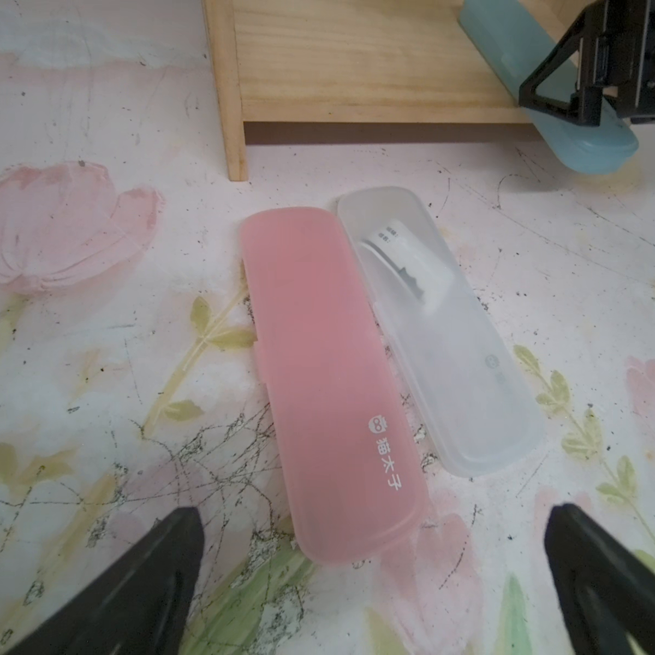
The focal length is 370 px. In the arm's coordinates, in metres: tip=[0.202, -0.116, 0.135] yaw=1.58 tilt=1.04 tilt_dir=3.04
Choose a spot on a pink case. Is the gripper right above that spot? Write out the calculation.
Pink case: at (334, 386)
Going straight down, the gripper lands at: (333, 545)
Gap right in the picture ~ -0.004 m
Gap up in the picture ~ 0.077 m
Picture right, in the arm's axes = (cos(yaw), sin(yaw)) = (cos(1.58), sin(1.58)) = (-0.009, 1.000)
Picture up, in the arm's axes = (-sin(yaw), cos(yaw)) = (-1.000, -0.009)
Move = gap right * picture right + gap up * picture up = -0.004 * (-0.009, 1.000) + 0.077 * (-1.000, -0.009) = (-0.077, -0.005) m
Target = tip + move = (0.202, -0.116) + (-0.077, -0.005) = (0.125, -0.121) m
Length of the move = sqrt((-0.077)**2 + (-0.005)**2) = 0.077 m
Lined up (within 0.02 m)? 0.077 >= 0.02, so no
